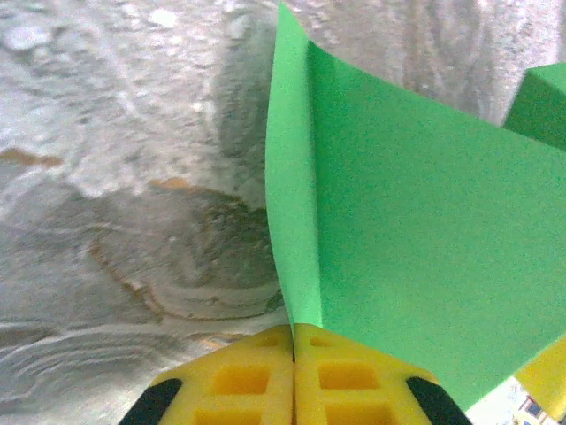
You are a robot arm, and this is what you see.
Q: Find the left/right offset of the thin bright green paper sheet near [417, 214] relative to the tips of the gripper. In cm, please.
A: Right by 2.8 centimeters.
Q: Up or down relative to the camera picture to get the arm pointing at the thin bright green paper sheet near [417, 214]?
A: Up.
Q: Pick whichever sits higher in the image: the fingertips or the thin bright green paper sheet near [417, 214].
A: The thin bright green paper sheet near [417, 214].
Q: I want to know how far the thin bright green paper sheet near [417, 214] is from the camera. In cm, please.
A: Roughly 7.9 centimeters.
